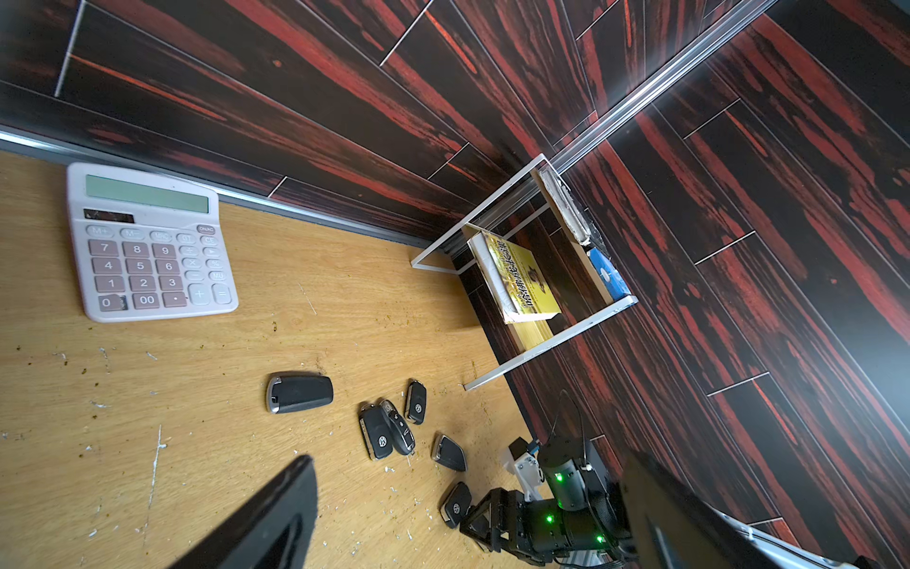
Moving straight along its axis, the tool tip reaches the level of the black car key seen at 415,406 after 32 cm.
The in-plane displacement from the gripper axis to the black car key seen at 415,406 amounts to 8 cm to the left and 30 cm down.
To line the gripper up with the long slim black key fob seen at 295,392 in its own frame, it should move 20 cm to the left and 19 cm down.
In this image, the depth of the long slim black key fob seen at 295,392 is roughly 38 cm.
